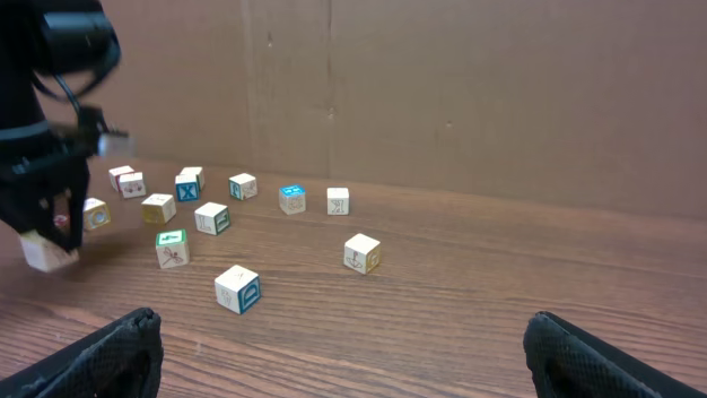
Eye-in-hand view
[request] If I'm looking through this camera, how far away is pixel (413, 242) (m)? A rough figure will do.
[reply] 0.47m.
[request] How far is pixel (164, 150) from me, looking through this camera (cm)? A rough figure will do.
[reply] 72cm.
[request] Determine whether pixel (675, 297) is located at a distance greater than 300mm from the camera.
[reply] Yes.
